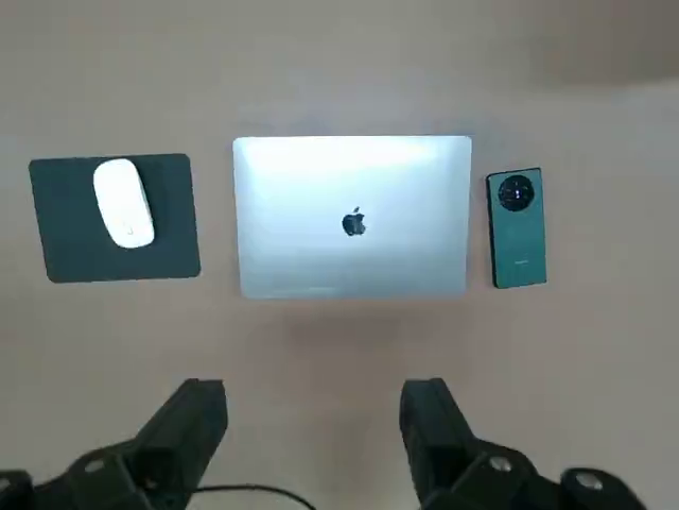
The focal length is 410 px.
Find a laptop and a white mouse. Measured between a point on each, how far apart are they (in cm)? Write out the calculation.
Laptop: pixel (347, 217), depth ≈ 54.1 cm
White mouse: pixel (119, 188), depth ≈ 51.3 cm
Offset in the image plane ≈ 28.9 cm
Depth offset = 54.1 - 51.3 = 2.8 cm
Total distance = sqrt(offset in the image plane^2 + depth offset^2) = sqrt(28.9^2 + 2.8^2) = 29.0 cm
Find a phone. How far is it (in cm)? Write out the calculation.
Pixel: (515, 191)
Opposite edges: (513, 172), (521, 285)
Size in the image = sqrt((521 - 513)^2 + (285 - 172)^2) = 113 px
Physical size ≈ 15.4 cm
Depth = focal length * physical size / size in the image = 410 * 15.4 / 113 = 55.9 cm
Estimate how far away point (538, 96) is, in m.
0.528
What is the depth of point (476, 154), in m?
0.539
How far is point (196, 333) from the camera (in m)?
0.574
